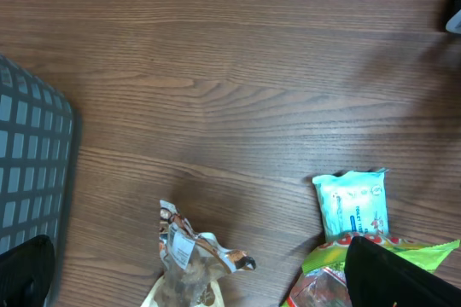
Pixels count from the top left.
> Right or left: which way to slide the gripper toward the teal packet at (x=351, y=193)? Reply in plain English.
Right!
> Could you work out how far sideways the hand has to go to line up with the green packet at (x=425, y=255)? Reply in plain English.
Close to 0.226m to the right.
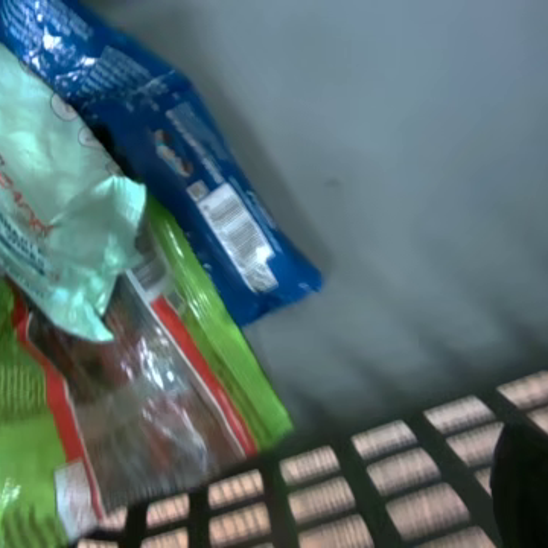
> Right or left: which way to slide the gripper toward the blue packet at (x=130, y=93)? Reply in plain English.
Left!
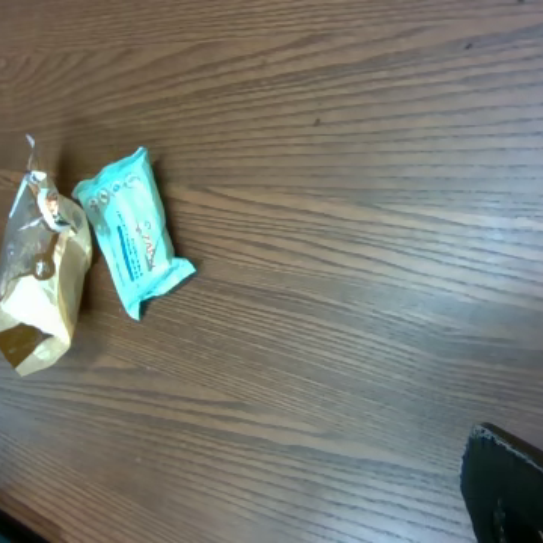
> Right or left: which way to slide the gripper toward the teal packet at (x=118, y=198)? Reply in plain English.
Left!
